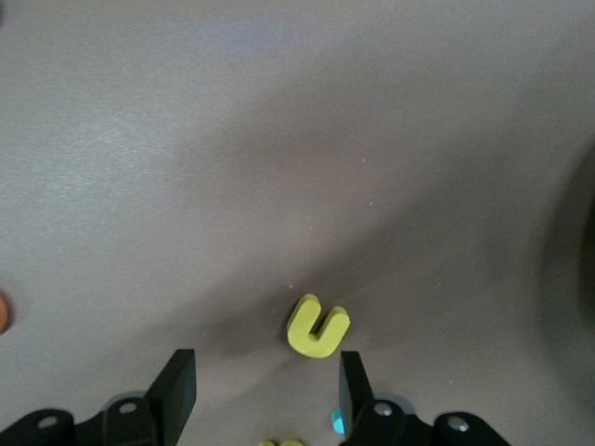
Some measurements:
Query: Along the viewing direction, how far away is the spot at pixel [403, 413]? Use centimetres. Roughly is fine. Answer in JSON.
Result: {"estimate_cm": 11}
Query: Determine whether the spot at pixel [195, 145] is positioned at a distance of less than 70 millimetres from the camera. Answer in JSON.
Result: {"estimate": false}
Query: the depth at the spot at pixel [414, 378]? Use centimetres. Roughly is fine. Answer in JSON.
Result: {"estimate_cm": 19}
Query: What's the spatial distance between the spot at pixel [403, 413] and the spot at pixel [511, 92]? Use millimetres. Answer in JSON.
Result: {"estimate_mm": 135}
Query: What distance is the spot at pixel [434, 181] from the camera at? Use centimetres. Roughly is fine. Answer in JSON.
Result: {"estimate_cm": 17}
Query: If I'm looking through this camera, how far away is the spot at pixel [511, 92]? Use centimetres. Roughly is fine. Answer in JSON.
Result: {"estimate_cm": 17}
